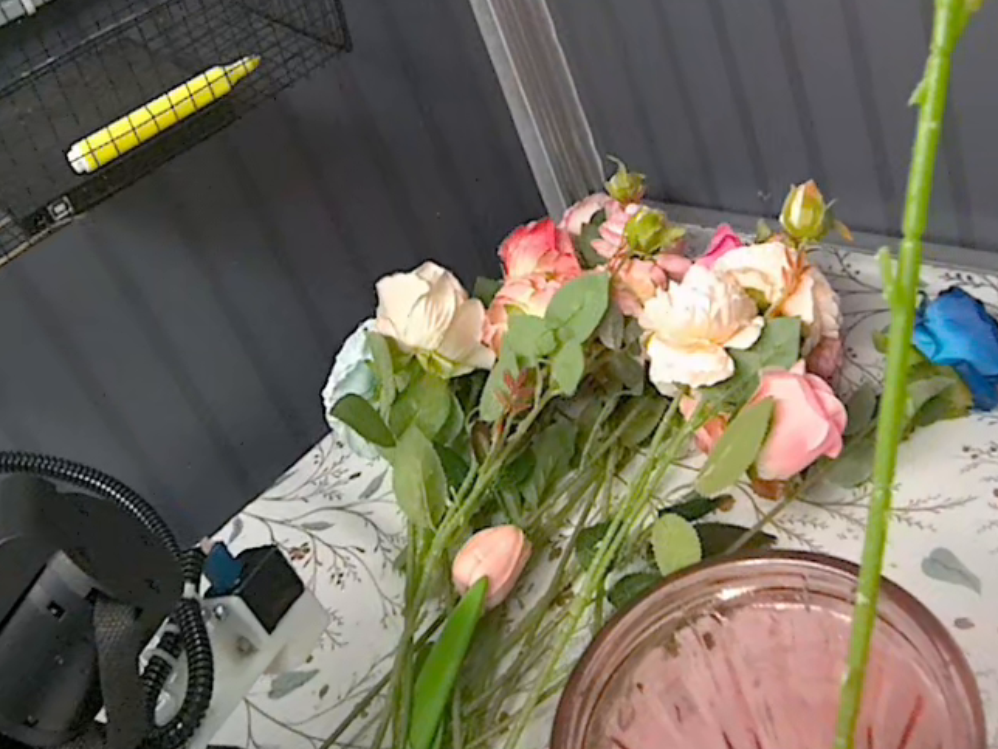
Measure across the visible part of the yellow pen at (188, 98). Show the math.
Physical size: about 12.1 cm
Edge pixels: (71, 164), (259, 59)
Size in pixels = sqrt((259 - 71)^2 + (164 - 59)^2) = 215 px
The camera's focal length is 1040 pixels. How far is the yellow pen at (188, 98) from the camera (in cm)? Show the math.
Distance = focal length * physical size / size in pixels = 1040 * 12.1 / 215 = 58.5 cm
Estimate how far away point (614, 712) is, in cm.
26.6
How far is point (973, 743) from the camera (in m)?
0.215
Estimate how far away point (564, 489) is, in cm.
64.8
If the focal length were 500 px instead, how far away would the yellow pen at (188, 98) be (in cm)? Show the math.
Distance = focal length * physical size / size in pixels = 500 * 12.1 / 215 = 28.1 cm
